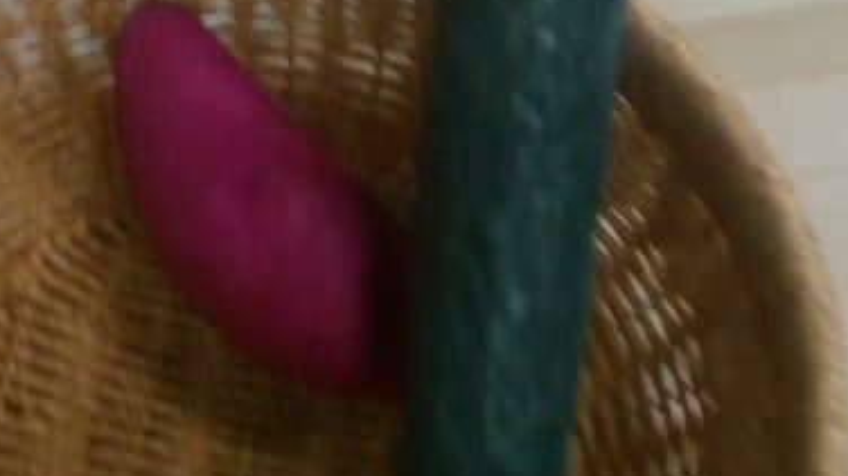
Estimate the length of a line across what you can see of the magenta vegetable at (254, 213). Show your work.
Real size ≈ 4.7 cm
Edge pixels: (176, 286), (323, 150)
Size in the image = √((323 - 176)² + (286 - 150)²) = 200 px
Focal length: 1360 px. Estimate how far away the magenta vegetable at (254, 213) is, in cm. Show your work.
Distance = focal length · real size / size in the image = 1360 · 4.7 / 200 = 32.0 cm
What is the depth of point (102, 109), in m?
0.350
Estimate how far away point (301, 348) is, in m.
0.306
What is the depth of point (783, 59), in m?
0.376
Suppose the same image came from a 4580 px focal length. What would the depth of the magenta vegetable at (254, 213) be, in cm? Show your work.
Distance = focal length · real size / size in the image = 4580 · 4.7 / 200 = 107.6 cm
